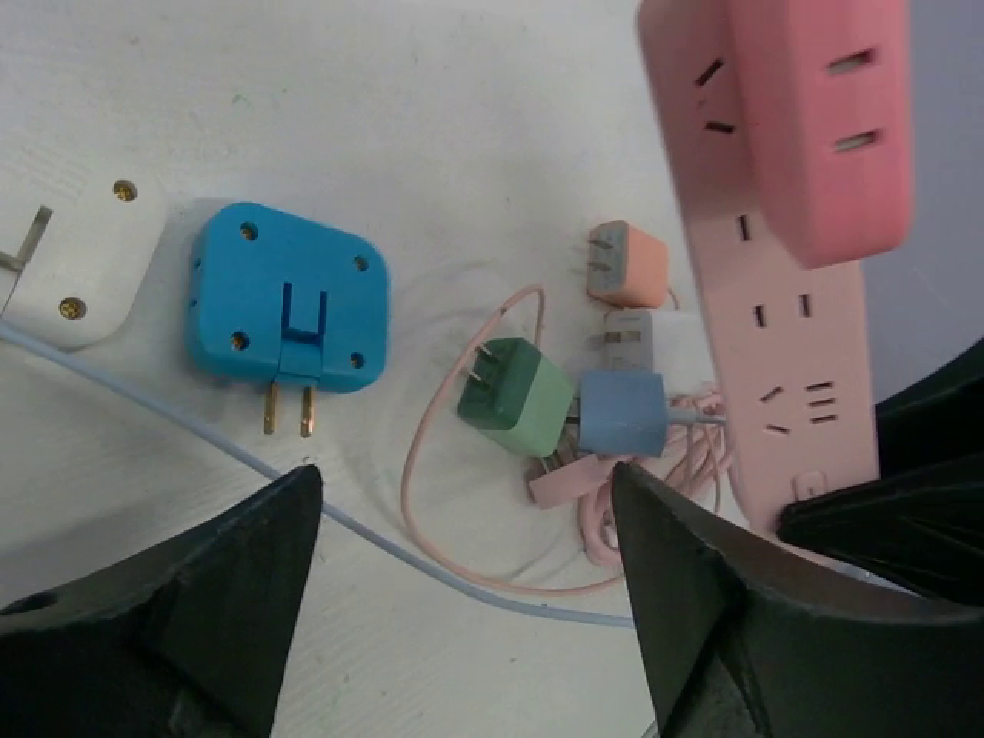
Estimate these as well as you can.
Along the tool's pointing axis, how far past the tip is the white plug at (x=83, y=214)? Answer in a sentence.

The approach-axis offset between the TCP and the white plug at (x=83, y=214) is 56 mm.

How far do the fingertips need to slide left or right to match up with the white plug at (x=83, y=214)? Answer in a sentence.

Compared with the fingertips, the white plug at (x=83, y=214) sits off to the side by 102 mm to the left.

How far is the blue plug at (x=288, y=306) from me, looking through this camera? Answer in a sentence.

From the viewpoint of this photo, the blue plug at (x=288, y=306) is 198 mm away.

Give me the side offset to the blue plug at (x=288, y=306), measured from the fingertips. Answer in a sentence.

The left/right displacement of the blue plug at (x=288, y=306) relative to the tool tip is 62 mm to the left.

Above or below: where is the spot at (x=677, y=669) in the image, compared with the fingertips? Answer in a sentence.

In the image, the spot at (x=677, y=669) is below the fingertips.

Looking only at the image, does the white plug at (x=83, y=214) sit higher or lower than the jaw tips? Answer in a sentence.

In the image, the white plug at (x=83, y=214) appears higher than the jaw tips.

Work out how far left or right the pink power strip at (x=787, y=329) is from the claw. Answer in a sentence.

The horizontal offset in the image from the tool tip to the pink power strip at (x=787, y=329) is 93 mm to the right.

